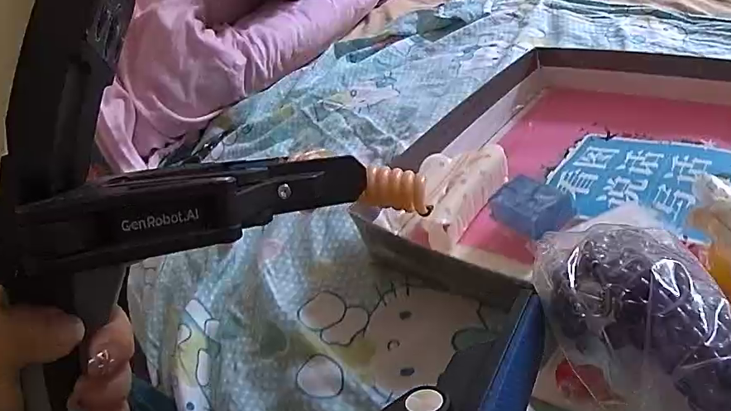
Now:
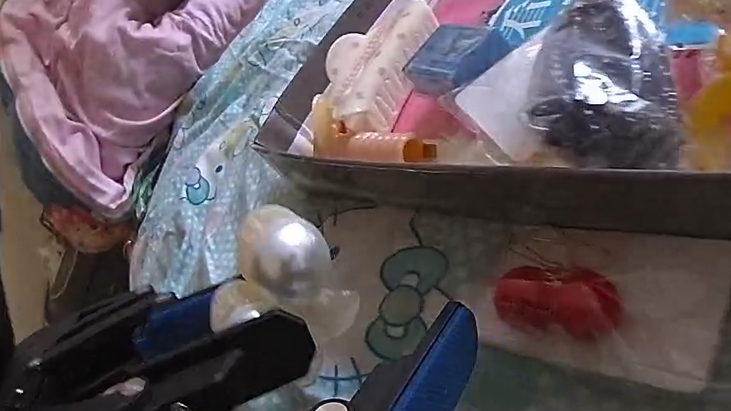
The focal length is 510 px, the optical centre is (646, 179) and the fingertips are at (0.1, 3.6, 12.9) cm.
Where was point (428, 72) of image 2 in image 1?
[512, 210]
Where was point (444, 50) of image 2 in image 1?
[525, 197]
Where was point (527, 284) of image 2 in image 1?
[570, 371]
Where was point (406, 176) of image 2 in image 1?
[484, 278]
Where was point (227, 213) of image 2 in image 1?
[286, 248]
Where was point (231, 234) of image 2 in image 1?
[293, 268]
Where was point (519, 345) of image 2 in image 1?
[561, 402]
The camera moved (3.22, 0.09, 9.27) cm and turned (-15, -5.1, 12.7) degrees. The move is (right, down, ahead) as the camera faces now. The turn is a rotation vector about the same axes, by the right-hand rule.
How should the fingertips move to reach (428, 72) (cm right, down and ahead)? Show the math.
Same point in image 1: (512, 210)
Lens distortion: too large to triangulate
Depth ≈ 18.0 cm
Right of the camera ≈ -8.4 cm
Down from the camera ≈ -4.1 cm
From the fingertips = (right, down, depth) - fingertips = (-8.4, -4.1, 18.0) - (0.1, 3.6, 12.9) = (-8.5, -7.7, 5.1) cm
Between the fingers? no
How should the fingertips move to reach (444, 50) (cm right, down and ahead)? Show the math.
Same point in image 1: (525, 197)
Lens distortion: too large to triangulate
Depth ≈ 18.4 cm
Right of the camera ≈ -7.9 cm
Down from the camera ≈ -5.1 cm
From the fingertips = (right, down, depth) - fingertips = (-7.9, -5.1, 18.4) - (0.1, 3.6, 12.9) = (-8.0, -8.7, 5.5) cm
Between the fingers? no
